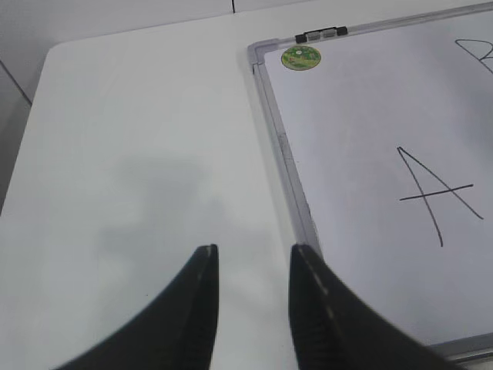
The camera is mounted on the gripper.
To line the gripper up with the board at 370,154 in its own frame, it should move 13.9 cm to the right and 6.3 cm down.
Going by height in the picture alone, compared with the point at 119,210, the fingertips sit lower.
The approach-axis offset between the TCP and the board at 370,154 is 32.1 cm.
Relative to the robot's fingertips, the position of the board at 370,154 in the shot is higher.
